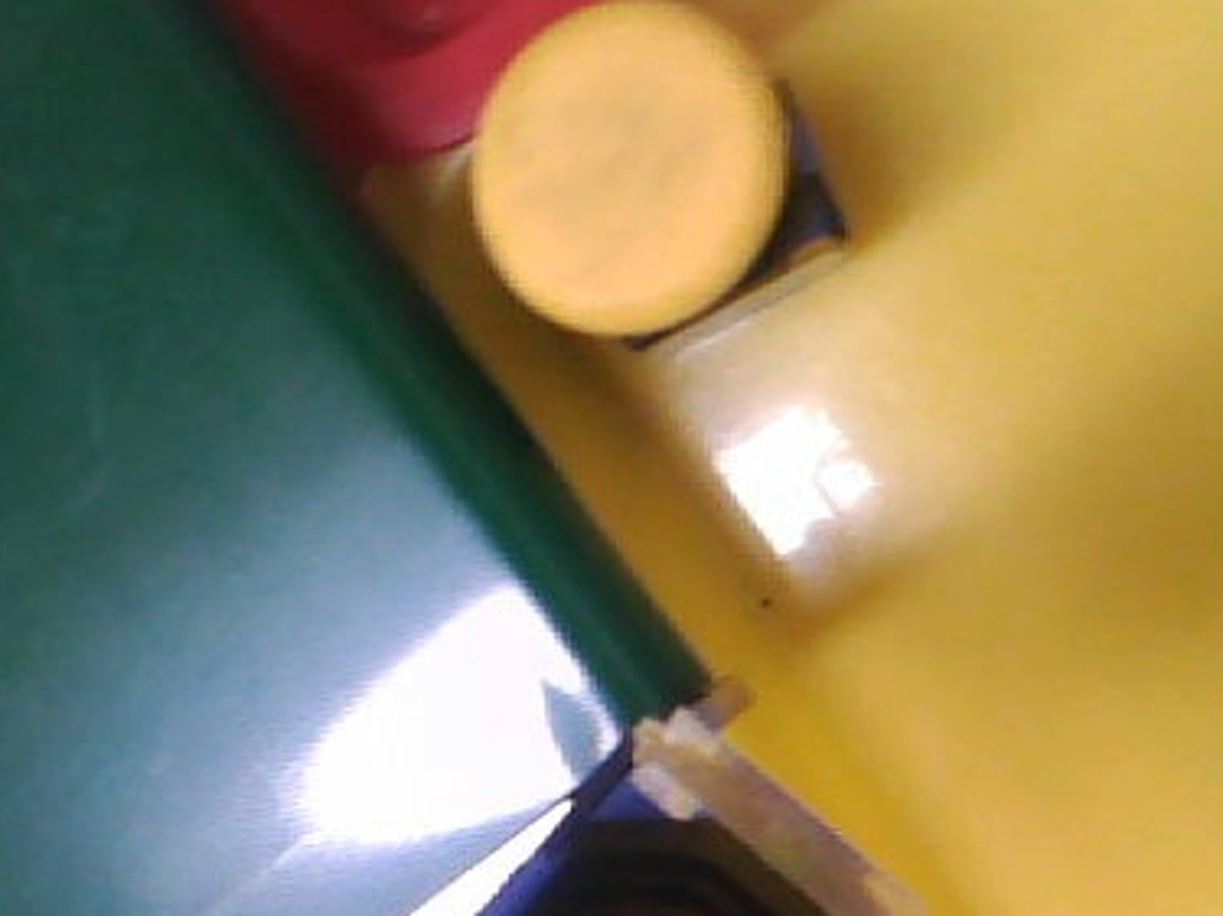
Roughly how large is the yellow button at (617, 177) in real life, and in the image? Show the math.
Physical span: about 3.9 cm
Opposite edges: (510, 285), (745, 50)
Span in the image = sqrt((745 - 510)^2 + (285 - 50)^2) = 332 px
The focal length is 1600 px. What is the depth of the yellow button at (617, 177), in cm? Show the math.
Depth = focal length * physical span / span in the image = 1600 * 3.9 / 332 = 18.8 cm
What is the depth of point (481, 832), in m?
0.217
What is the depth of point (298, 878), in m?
0.225
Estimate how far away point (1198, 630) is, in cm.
25.8
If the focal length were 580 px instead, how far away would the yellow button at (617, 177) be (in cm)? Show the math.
Depth = focal length * physical span / span in the image = 580 * 3.9 / 332 = 6.8 cm
